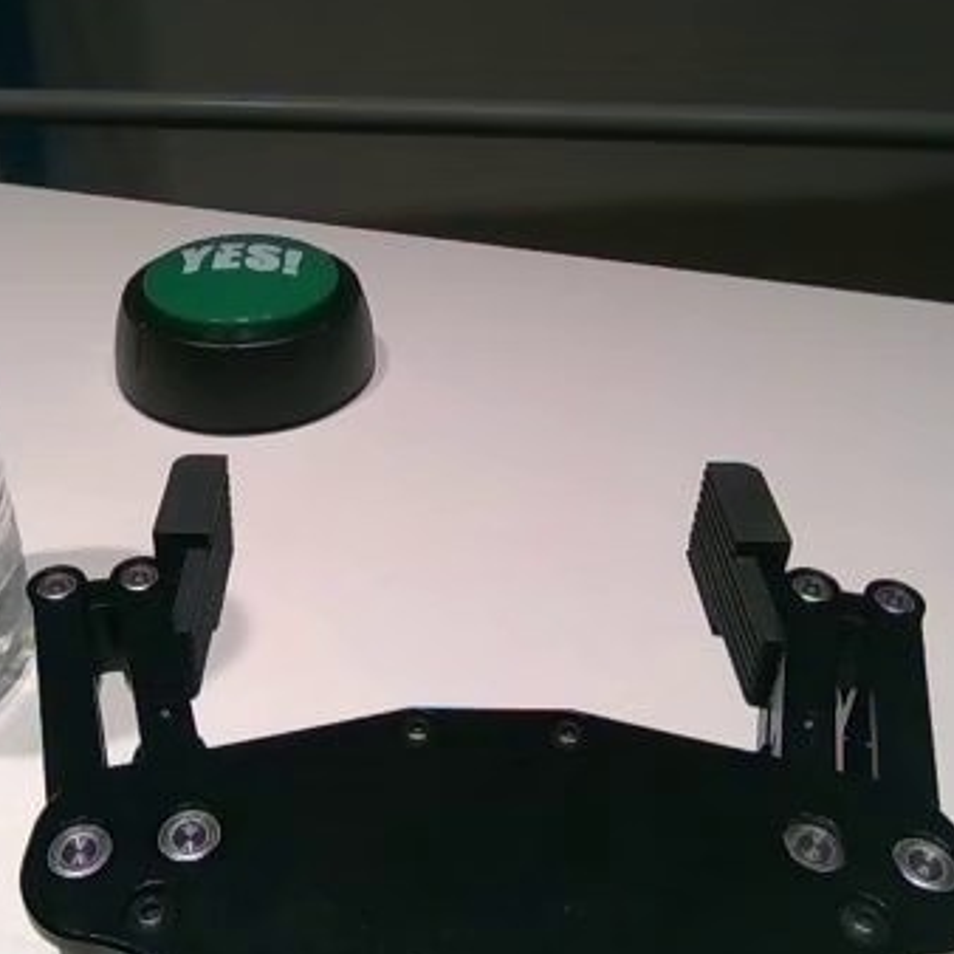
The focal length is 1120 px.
| estimated depth of the green button | 34.0 cm |
| the green button physical width | 8.3 cm |
